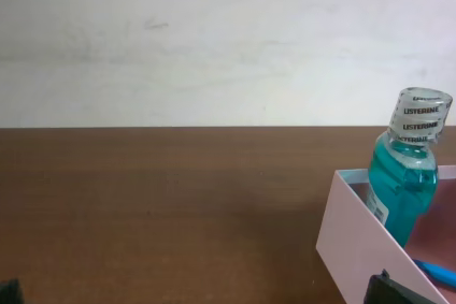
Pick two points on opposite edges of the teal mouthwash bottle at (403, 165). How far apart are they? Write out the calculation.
True size ≈ 4.5 cm
Edges: (372, 160), (436, 171)
Apparent size = √((436 − 372)² + (171 − 160)²) = 65 px
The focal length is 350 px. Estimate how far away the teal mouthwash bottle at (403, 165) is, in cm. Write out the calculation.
Distance = focal length × true size / apparent size = 350 × 4.5 / 65 = 24.2 cm
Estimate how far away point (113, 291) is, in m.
0.308
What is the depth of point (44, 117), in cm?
61.4
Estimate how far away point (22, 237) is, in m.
0.368
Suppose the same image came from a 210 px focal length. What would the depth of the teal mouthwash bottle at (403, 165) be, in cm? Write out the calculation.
Distance = focal length × true size / apparent size = 210 × 4.5 / 65 = 14.5 cm
